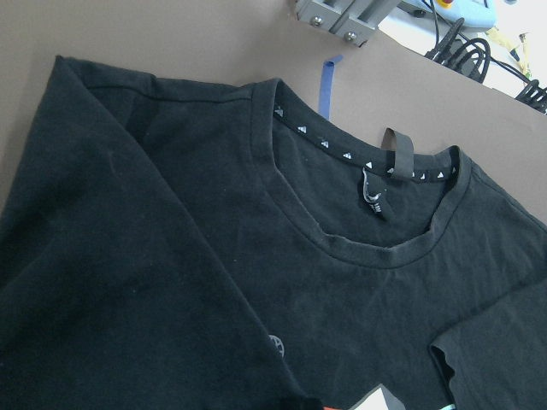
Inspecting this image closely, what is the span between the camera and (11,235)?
194 mm

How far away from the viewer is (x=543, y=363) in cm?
32.5

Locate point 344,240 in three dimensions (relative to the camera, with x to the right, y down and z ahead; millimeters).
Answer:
(48, 23, 273)

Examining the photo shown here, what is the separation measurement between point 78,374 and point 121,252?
0.060 m

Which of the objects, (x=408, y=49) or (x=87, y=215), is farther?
(x=408, y=49)

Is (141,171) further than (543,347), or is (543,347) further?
(543,347)

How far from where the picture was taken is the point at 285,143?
0.282 meters

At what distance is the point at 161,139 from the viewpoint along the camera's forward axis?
0.243 m

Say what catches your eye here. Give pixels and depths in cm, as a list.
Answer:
- collar (359, 154): 30.7 cm

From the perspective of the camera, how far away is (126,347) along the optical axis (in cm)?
19.3

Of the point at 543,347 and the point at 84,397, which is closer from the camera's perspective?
the point at 84,397

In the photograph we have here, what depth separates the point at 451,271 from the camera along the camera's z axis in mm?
314

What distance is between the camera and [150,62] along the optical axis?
10.14 inches

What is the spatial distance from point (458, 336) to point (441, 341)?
0.019 metres

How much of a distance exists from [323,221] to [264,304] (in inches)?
2.87

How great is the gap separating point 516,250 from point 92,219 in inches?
13.63

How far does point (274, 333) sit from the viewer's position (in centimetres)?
23.8

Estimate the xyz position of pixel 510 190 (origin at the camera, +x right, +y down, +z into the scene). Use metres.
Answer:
(0.226, -0.017, 0.379)
